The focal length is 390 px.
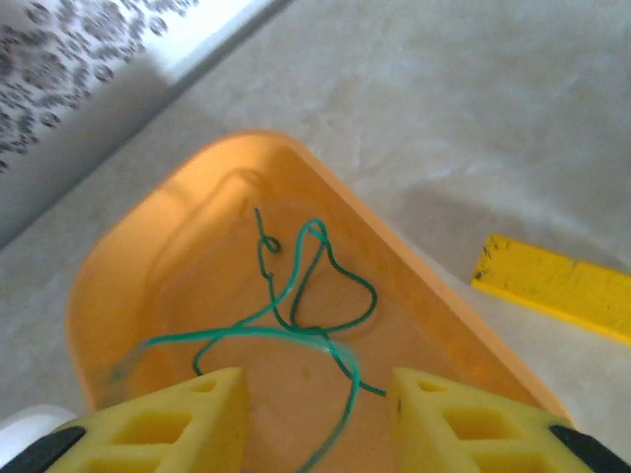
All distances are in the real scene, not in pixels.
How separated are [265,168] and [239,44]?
18.6cm

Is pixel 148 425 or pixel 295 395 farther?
pixel 295 395

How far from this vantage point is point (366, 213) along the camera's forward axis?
6.84 inches

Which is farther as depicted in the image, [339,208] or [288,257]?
[288,257]

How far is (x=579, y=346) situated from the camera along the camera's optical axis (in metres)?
0.19

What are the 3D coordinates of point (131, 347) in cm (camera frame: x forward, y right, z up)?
(22.9, -10.9, -6.3)

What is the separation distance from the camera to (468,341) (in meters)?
0.16

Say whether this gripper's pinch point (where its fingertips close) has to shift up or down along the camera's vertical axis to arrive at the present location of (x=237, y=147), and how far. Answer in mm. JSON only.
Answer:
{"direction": "up", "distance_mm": 88}

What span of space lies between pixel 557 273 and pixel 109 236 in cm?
23.8

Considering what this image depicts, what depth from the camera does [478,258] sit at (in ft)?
0.71

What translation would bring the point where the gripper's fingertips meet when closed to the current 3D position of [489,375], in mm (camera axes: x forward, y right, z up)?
(70, 73, -22)

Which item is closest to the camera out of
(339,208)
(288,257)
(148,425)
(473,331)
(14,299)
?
(148,425)

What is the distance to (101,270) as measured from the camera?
22.3 cm

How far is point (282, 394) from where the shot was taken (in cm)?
22.1

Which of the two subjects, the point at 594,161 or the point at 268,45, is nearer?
the point at 594,161

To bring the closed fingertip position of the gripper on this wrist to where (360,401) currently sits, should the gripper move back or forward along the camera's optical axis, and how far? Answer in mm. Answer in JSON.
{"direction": "forward", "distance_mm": 114}

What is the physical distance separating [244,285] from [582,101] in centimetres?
23.5

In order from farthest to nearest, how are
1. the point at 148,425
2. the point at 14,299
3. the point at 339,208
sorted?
the point at 14,299 → the point at 339,208 → the point at 148,425

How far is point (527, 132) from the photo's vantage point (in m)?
0.23

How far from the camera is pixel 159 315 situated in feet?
0.84

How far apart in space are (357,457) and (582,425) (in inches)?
4.22

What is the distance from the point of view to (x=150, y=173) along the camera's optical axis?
0.32m

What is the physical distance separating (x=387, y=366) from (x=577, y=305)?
9.6cm

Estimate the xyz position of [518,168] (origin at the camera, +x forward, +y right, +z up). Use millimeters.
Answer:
(227, 119, 43)

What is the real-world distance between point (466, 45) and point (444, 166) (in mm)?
95

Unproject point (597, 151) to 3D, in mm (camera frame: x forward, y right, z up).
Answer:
(216, 159, 50)

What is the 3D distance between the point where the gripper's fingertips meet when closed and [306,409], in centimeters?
13.5
